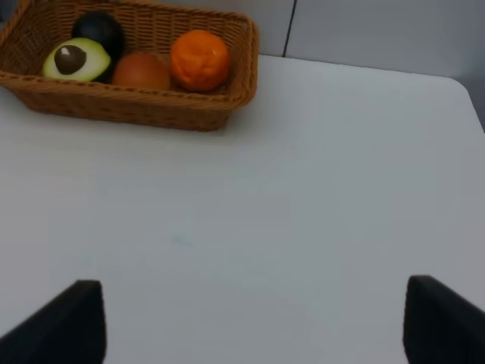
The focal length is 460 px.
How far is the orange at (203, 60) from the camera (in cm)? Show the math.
Real span ≈ 7.2 cm
Opposite edges: (170, 60), (229, 60)
Span in the image = 229 - 170 = 59 px
Depth = focal length × real span / span in the image = 460 × 7.2 / 59 = 56.1 cm
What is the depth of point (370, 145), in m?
0.565
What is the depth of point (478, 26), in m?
0.626
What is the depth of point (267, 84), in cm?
62.9
